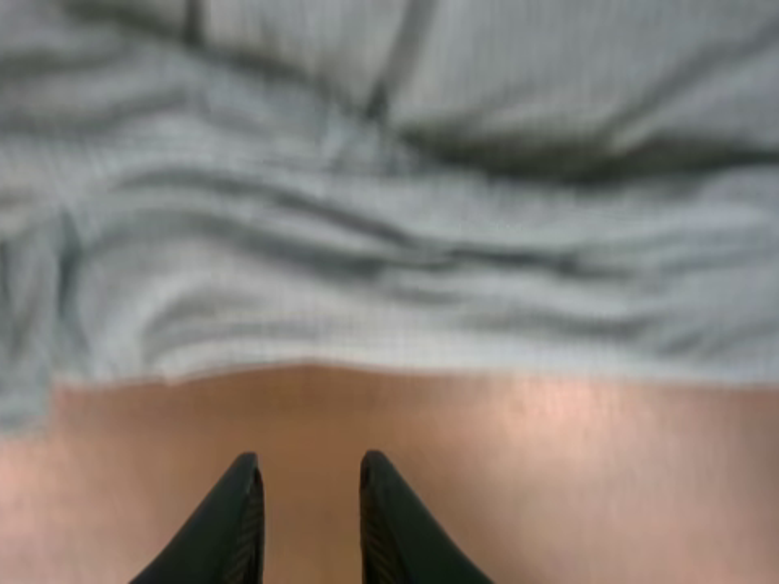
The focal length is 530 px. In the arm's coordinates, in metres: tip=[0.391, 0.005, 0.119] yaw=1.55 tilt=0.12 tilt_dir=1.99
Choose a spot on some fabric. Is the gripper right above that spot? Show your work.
Fabric: pixel (193, 187)
Where the gripper would land: (281, 255)
Gap right in the image ≈ -0.032 m
Gap up in the image ≈ 0.027 m
Image right, in the arm's axes = (cos(yaw), sin(yaw)) = (cos(1.55), sin(1.55)) = (0.021, 1.000)
Image up, in the arm's axes = (-sin(yaw), cos(yaw)) = (-1.000, 0.021)
Move = gap right * image right + gap up * image up = -0.032 * (0.021, 1.000) + 0.027 * (-1.000, 0.021) = (-0.028, -0.031) m
Target = tip + move = (0.391, 0.005) + (-0.028, -0.031) = (0.363, -0.026) m
Distance to move = sqrt((-0.028)^2 + (-0.031)^2) = 0.042 m
Lined up (within 0.02 m)? 0.042 >= 0.02, so no
